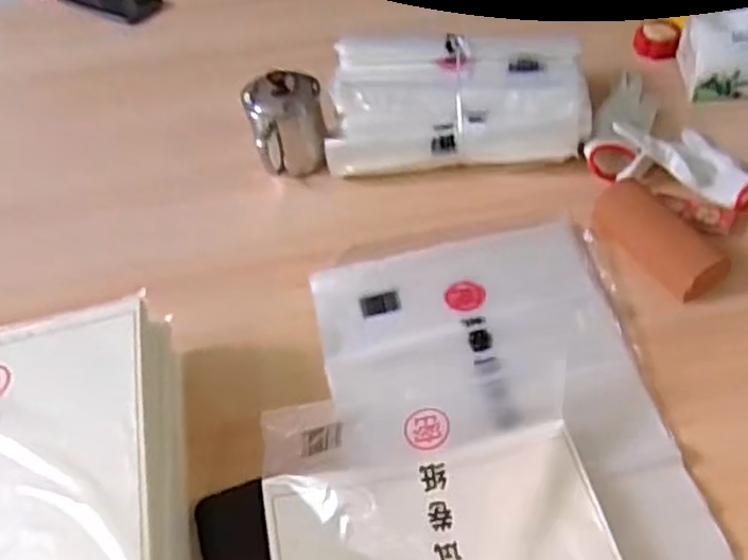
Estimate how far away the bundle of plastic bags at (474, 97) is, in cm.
89.7
